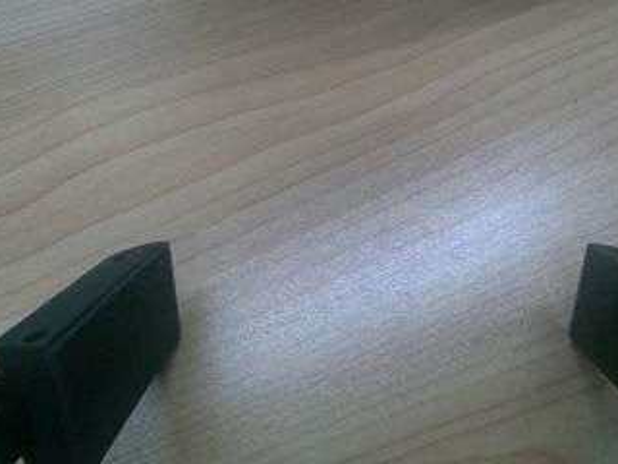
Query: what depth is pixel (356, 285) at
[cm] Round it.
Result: I'd estimate 13 cm.
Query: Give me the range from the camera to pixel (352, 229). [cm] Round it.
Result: Roughly 14 cm.
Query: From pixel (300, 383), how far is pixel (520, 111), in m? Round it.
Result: roughly 0.13 m
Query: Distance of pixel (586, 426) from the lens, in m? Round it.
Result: The camera is 0.11 m from pixel (586, 426).
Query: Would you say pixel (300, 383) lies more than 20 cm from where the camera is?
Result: Nope.
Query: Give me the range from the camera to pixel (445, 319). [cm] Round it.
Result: 13 cm, roughly.
